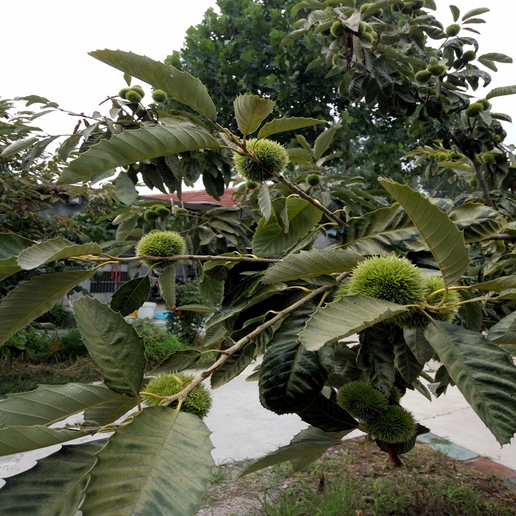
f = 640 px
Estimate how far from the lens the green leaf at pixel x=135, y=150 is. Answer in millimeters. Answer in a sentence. It's roughly 570 mm from the lens.
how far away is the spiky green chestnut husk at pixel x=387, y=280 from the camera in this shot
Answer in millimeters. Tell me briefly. 539 mm or so.
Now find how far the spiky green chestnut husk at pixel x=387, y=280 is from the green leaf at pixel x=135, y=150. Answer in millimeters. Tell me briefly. Estimated: 250 mm.
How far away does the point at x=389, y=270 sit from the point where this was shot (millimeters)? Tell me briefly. Approximately 546 mm.
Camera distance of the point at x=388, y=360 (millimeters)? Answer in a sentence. That's 602 mm.
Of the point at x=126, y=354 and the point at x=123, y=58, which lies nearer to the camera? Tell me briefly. The point at x=126, y=354, by the look of it.
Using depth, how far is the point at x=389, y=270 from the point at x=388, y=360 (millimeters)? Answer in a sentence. It's about 104 mm.
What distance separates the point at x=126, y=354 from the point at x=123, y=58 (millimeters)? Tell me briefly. 267 mm or so.
